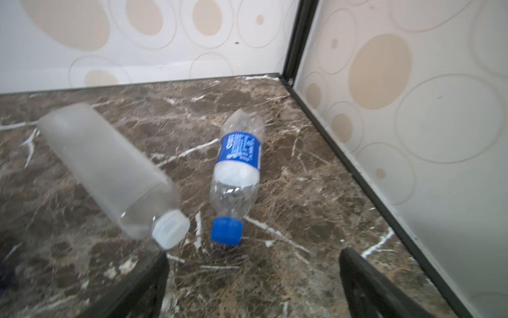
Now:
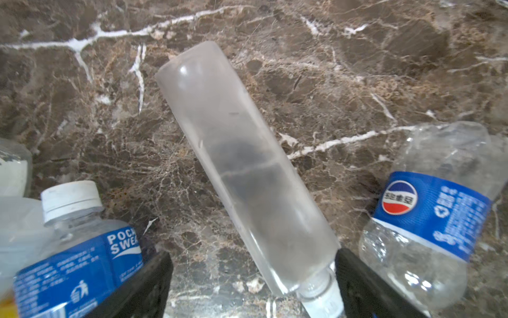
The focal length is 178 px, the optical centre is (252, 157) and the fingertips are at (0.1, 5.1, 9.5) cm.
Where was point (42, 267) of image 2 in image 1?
out of view
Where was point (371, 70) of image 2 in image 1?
[210, 112]
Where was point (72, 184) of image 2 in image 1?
out of view
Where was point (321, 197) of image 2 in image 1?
[185, 182]
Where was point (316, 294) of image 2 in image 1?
[156, 219]
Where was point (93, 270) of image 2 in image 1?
out of view
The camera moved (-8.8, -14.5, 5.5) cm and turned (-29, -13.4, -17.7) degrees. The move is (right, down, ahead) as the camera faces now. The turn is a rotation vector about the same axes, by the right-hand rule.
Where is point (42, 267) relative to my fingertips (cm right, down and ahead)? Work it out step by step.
Same point in image 1: out of view, so can't triangulate
Depth by eye ≈ 10.2 cm
Right of the camera ≈ -12.1 cm
Down from the camera ≈ 5.9 cm
Offset = (right, down, depth) - fingertips = (-12.1, 5.9, 10.2) - (0.1, 5.1, 9.5) = (-12.2, 0.8, 0.7) cm
Would closing now pinch that exact spot? no
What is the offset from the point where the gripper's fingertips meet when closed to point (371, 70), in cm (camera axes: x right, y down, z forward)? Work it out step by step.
Same point in image 1: (210, 112)
Lens distortion: small
Without the rotation = (210, 112) rotated by (29, 13.4, 17.7) degrees = (283, -15)
Shift in x = 283 - 371 = -88 px
Pixels from centre = 283 - 252 = 31 px
Depth = (focal length × move right - pixels from centre × move ahead) / shift = (178 × (-8.8) - 31 × 5.5) / (-88) = (-1566.4 - 170.5) / (-88) = -1736.9 / (-88) = 19.7 cm
Right of the camera ≈ 13.2 cm
Down from the camera ≈ -9.1 cm
Offset = (right, down, depth) - fingertips = (13.2, -9.1, 19.7) - (0.1, 5.1, 9.5) = (13.1, -14.2, 10.2) cm
Would closing now pinch that exact spot? no
